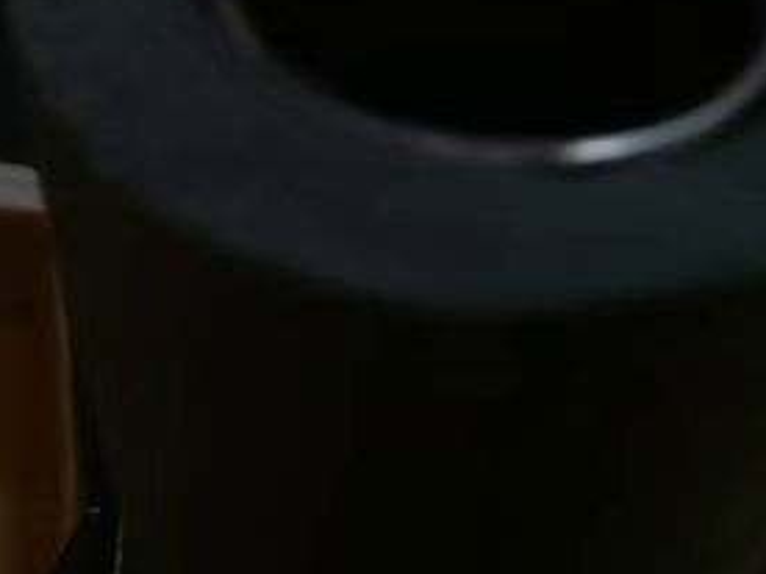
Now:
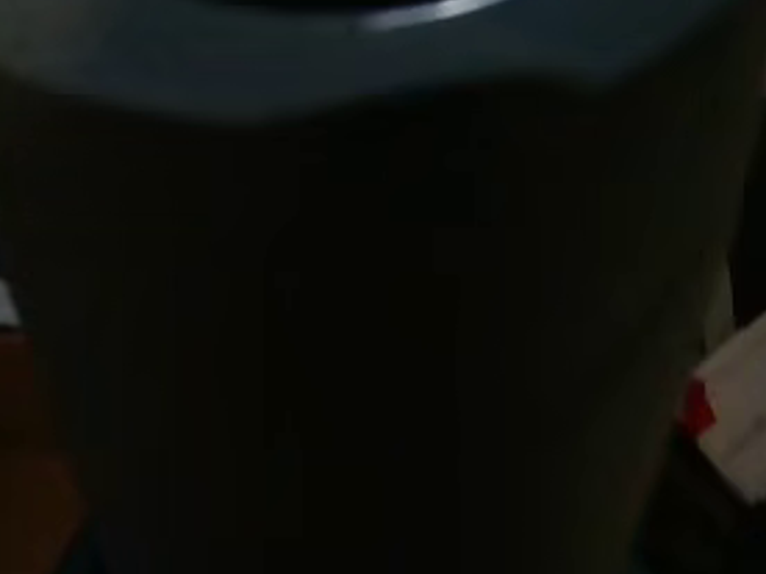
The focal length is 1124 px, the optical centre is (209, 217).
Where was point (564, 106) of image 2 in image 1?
on the gripper
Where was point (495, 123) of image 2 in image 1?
on the gripper
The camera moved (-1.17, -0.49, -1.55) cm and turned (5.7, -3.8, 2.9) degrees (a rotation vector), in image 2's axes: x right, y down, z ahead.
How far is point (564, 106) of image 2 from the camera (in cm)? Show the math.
In image 1: it moves with the camera, so can't triangulate
Estimated depth ≈ 3.8 cm
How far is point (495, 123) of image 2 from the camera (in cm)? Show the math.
In image 1: it moves with the camera, so can't triangulate
Estimated depth ≈ 3.8 cm
